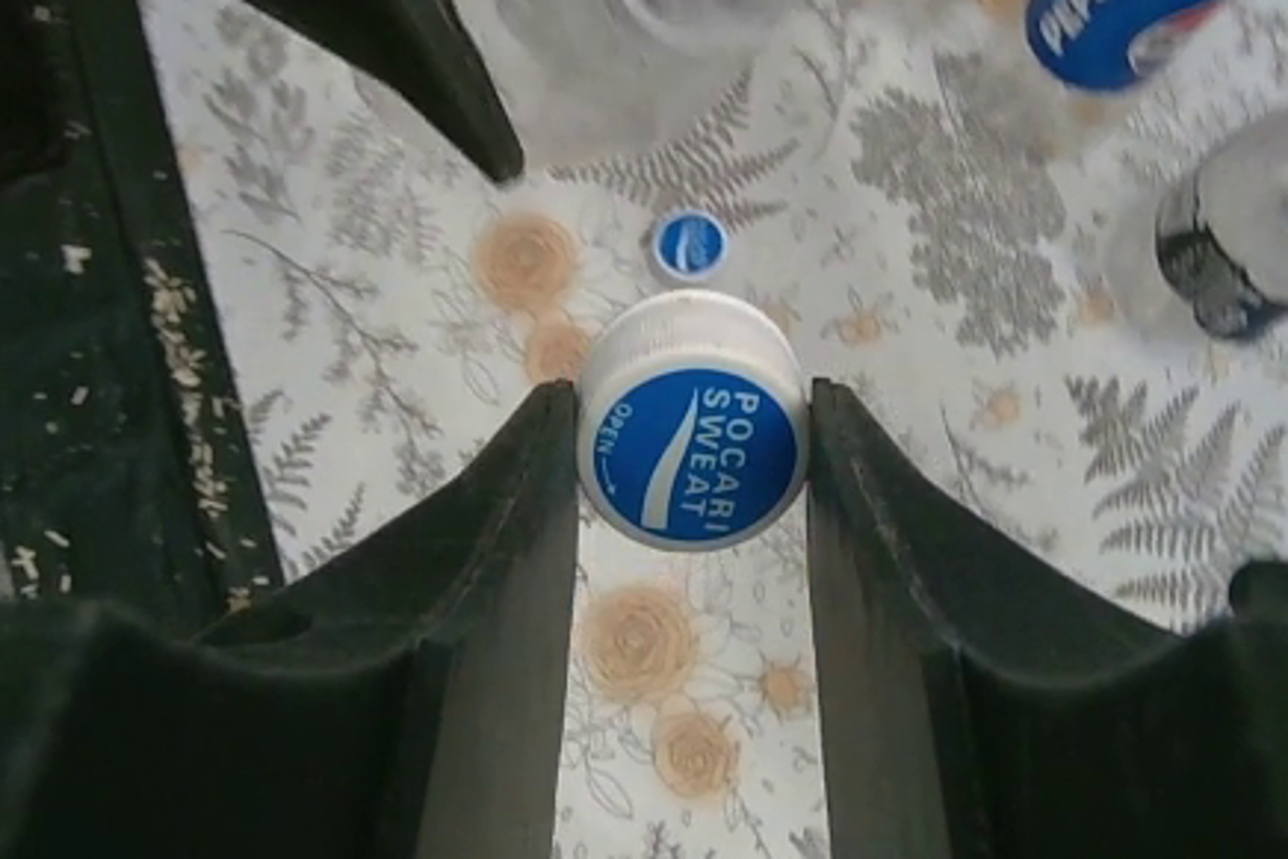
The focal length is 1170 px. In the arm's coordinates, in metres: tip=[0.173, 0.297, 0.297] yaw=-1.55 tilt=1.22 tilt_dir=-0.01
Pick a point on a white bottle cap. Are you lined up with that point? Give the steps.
White bottle cap: pixel (692, 414)
Going straight down, the gripper lands at: (699, 407)
Gap right in the image ~ -0.002 m
Gap up in the image ~ -0.004 m
Image right, in the arm's axes = (cos(yaw), sin(yaw)) = (cos(-1.55), sin(-1.55)) = (0.021, -1.000)
Image up, in the arm's axes = (-sin(yaw), cos(yaw)) = (1.000, 0.021)
Move = gap right * image right + gap up * image up = -0.002 * (0.021, -1.000) + (-0.004) * (1.000, 0.021) = (-0.004, 0.002) m
Target = tip + move = (0.173, 0.297) + (-0.004, 0.002) = (0.169, 0.299) m
Distance to move = sqrt((-0.004)**2 + 0.002**2) = 0.004 m
Lined up (within 0.02 m)? 0.004 < 0.02, so yes
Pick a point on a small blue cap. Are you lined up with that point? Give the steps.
Small blue cap: pixel (692, 243)
Going straight down, the gripper lands at: (699, 407)
Gap right in the image ~ 0.017 m
Gap up in the image ~ 0.123 m
Image right, in the arm's axes = (cos(yaw), sin(yaw)) = (cos(-1.55), sin(-1.55)) = (0.021, -1.000)
Image up, in the arm's axes = (-sin(yaw), cos(yaw)) = (1.000, 0.021)
Move = gap right * image right + gap up * image up = 0.017 * (0.021, -1.000) + 0.123 * (1.000, 0.021) = (0.123, -0.014) m
Target = tip + move = (0.173, 0.297) + (0.123, -0.014) = (0.296, 0.283) m
Distance to move = sqrt(0.123**2 + (-0.014)**2) = 0.124 m
Lined up (within 0.02 m)? 0.124 >= 0.02, so no
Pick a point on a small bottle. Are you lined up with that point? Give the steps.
Small bottle: pixel (1271, 216)
Going straight down, the gripper lands at: (699, 407)
Gap right in the image ~ 0.192 m
Gap up in the image ~ 0.104 m
Image right, in the arm's axes = (cos(yaw), sin(yaw)) = (cos(-1.55), sin(-1.55)) = (0.021, -1.000)
Image up, in the arm's axes = (-sin(yaw), cos(yaw)) = (1.000, 0.021)
Move = gap right * image right + gap up * image up = 0.192 * (0.021, -1.000) + 0.104 * (1.000, 0.021) = (0.108, -0.190) m
Target = tip + move = (0.173, 0.297) + (0.108, -0.190) = (0.281, 0.107) m
Distance to move = sqrt(0.108**2 + (-0.190)**2) = 0.219 m
Lined up (within 0.02 m)? 0.219 >= 0.02, so no
